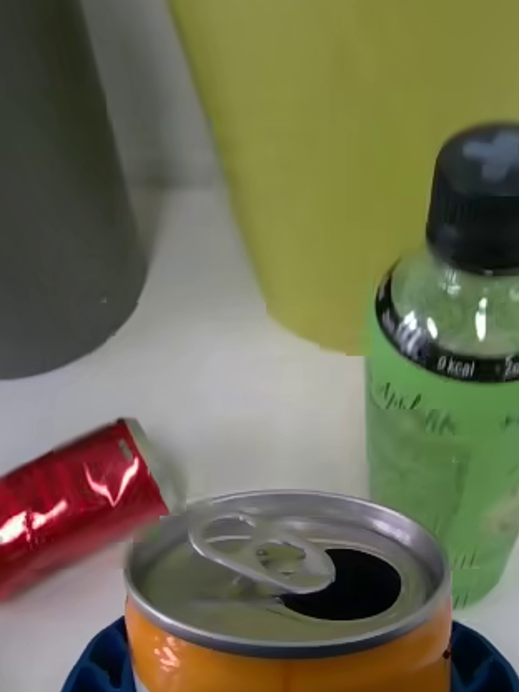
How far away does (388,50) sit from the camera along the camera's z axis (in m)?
0.238

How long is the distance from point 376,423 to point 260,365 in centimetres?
19.5

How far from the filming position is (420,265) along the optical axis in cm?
17.6

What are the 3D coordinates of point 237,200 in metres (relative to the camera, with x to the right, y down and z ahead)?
(-0.011, -0.076, 0.354)

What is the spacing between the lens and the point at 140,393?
390 mm

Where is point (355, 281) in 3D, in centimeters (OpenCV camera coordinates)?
(4.9, -3.2, 33.4)

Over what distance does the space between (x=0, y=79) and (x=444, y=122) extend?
0.612ft

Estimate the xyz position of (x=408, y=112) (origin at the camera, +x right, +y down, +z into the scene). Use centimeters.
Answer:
(5.8, -9.0, 25.8)

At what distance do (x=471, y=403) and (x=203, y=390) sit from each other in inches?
9.30

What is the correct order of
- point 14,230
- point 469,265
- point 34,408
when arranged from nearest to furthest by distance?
point 469,265 < point 14,230 < point 34,408

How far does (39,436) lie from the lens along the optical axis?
1.245ft

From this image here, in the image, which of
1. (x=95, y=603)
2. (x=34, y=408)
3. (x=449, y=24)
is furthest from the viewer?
(x=34, y=408)

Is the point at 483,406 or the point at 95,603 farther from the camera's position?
the point at 95,603

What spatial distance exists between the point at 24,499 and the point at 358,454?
0.543ft

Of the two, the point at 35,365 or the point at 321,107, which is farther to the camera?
the point at 35,365

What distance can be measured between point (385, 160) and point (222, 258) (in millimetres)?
203

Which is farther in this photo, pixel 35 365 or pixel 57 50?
pixel 35 365

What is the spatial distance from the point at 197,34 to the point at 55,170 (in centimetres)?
10.6

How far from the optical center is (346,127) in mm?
267

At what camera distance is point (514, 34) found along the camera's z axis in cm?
24.6

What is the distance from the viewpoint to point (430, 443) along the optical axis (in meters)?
0.182

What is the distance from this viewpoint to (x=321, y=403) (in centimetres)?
36.6

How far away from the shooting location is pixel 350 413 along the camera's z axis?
35.9cm
